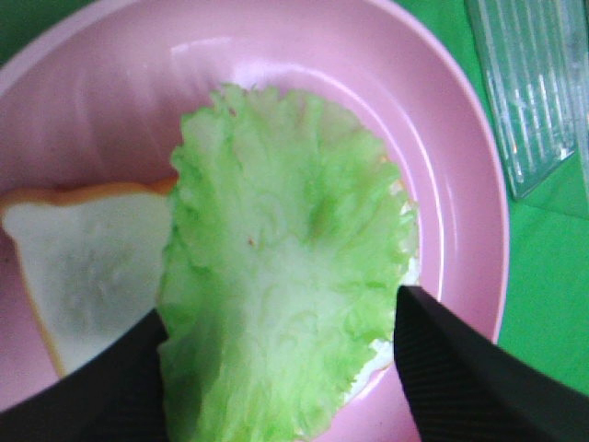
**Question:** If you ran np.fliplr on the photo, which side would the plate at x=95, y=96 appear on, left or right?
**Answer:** right

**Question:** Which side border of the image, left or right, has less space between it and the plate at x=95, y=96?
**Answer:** left

